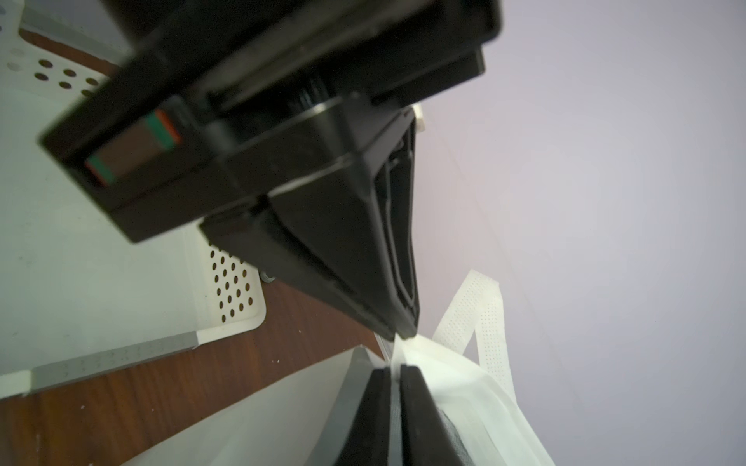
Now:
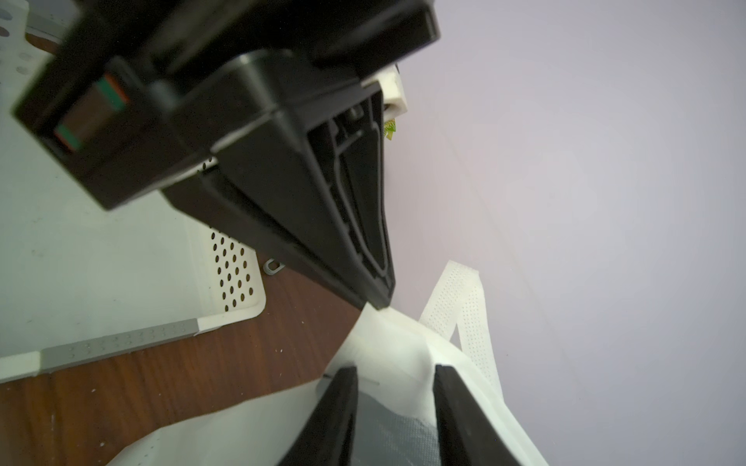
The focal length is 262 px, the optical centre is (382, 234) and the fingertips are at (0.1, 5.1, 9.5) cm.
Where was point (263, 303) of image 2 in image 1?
[263, 314]
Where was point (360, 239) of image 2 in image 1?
[397, 272]
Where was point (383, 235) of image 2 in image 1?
[411, 262]
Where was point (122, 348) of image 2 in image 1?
[119, 364]
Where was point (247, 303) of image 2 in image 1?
[246, 314]
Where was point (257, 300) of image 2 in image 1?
[257, 311]
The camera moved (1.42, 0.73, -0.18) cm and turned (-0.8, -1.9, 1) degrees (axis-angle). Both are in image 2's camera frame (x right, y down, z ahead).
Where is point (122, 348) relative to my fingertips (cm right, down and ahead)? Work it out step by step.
In image 1: (119, 364)
Lens distortion: small
Without the rotation = (119, 364) rotated by (0.8, 1.9, -1) degrees = (140, 360)
Parallax in x = 140 - 122 = 18 px
Pixels from centre = 140 - 382 = -242 px
Depth = (focal length × move right - pixels from centre × move ahead) / parallax = (262 × 1.42 - (-242) × (-0.18)) / 18 = (372.04 - 43.56) / 18 = 328.48 / 18 = 18.2 cm
Right of the camera ≈ -18.2 cm
Down from the camera ≈ 7.5 cm
Offset = (right, down, depth) - fingertips = (-18.2, 7.5, 18.2) - (0.1, 5.1, 9.5) = (-18.3, 2.4, 8.7) cm
Between the fingers? no
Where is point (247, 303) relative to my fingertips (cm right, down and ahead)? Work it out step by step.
In image 1: (246, 314)
Lens distortion: small
Without the rotation = (246, 314) rotated by (0.8, 1.9, -1) degrees = (259, 311)
Parallax in x = 259 - 247 = 12 px
Pixels from centre = 259 - 382 = -123 px
Depth = (focal length × move right - pixels from centre × move ahead) / parallax = (262 × 1.42 - (-123) × (-0.18)) / 12 = (372.04 - 22.14) / 12 = 349.9 / 12 = 29.2 cm
Right of the camera ≈ -15.2 cm
Down from the camera ≈ 7.3 cm
Offset = (right, down, depth) - fingertips = (-15.2, 7.3, 29.2) - (0.1, 5.1, 9.5) = (-15.3, 2.2, 19.7) cm
Between the fingers? no
